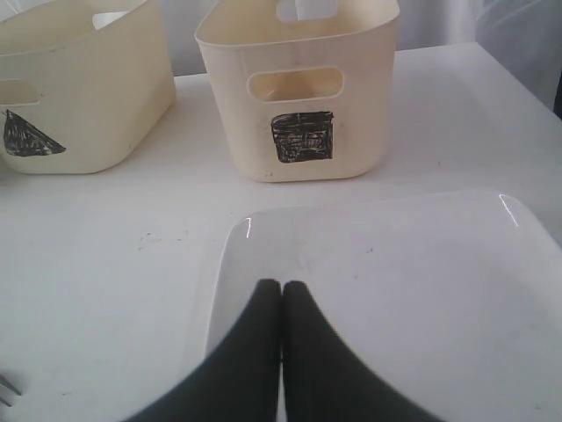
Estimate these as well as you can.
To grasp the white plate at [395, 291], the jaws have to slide right.
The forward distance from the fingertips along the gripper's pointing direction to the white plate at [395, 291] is seventeen centimetres.
